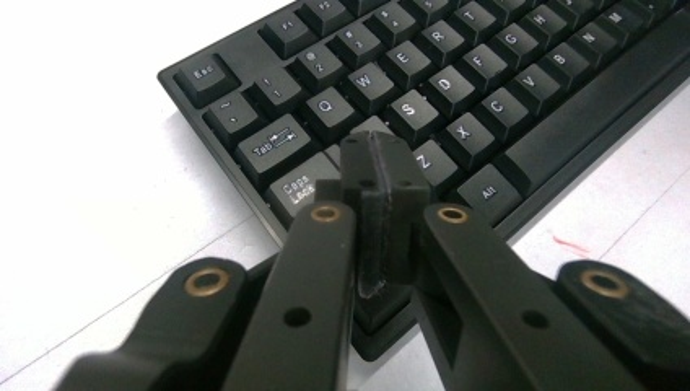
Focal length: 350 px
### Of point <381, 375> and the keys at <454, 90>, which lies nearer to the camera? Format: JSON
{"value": "point <381, 375>"}

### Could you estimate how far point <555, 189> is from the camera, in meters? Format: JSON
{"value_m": 0.123}

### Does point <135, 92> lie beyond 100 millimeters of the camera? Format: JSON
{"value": true}

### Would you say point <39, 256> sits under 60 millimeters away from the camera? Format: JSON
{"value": false}

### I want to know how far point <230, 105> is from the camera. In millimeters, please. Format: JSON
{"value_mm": 125}

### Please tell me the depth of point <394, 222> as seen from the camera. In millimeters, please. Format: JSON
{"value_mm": 75}

